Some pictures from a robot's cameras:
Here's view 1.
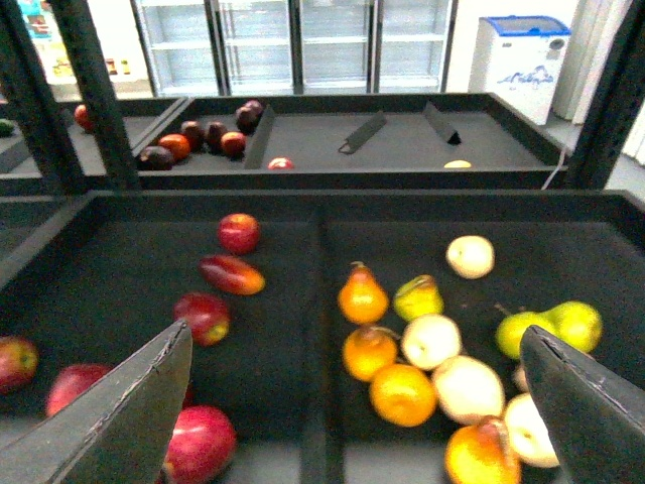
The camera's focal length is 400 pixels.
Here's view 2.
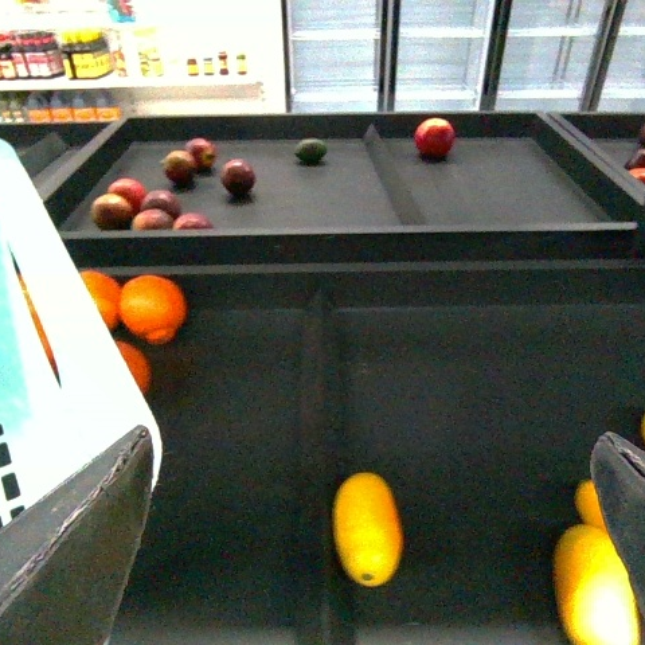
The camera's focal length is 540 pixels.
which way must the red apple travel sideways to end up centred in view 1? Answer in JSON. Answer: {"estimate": "right"}
